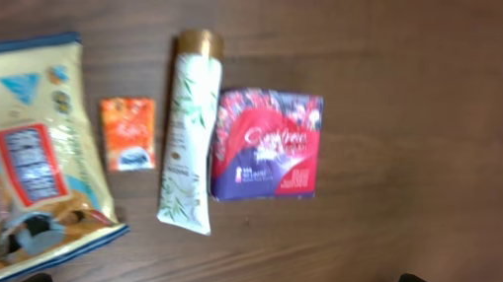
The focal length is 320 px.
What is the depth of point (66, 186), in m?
0.32
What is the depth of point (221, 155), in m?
0.34
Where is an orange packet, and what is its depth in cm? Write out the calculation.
Pixel: (125, 111)
Endpoints: (127, 98), (127, 170)
Size in the image = 170 - 98 = 72 px
True size ≈ 7.4 cm
Depth = focal length · true size / size in the image = 320 · 7.4 / 72 = 32.9 cm
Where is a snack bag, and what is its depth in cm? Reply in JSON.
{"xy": [3, 87], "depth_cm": 27.7}
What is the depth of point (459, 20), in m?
0.48
